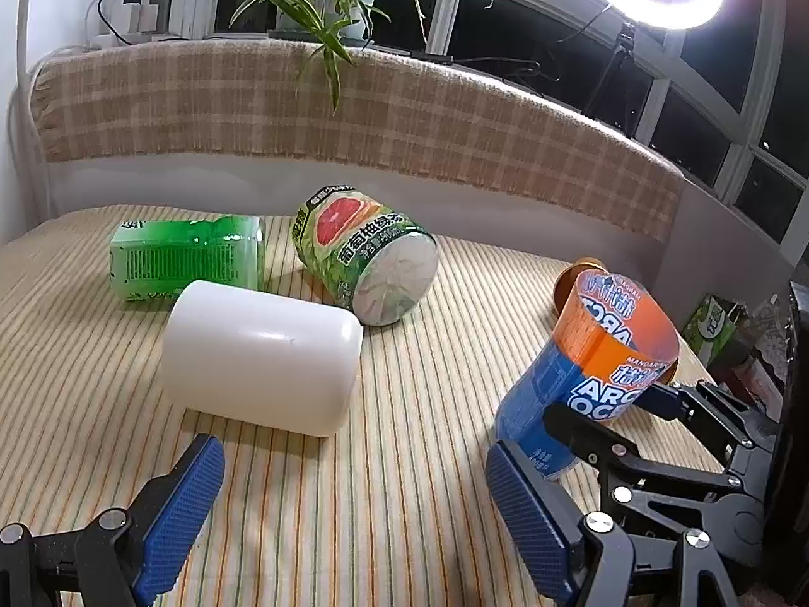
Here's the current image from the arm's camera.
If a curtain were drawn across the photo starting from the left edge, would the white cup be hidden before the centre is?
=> Yes.
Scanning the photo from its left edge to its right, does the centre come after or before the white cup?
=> After.
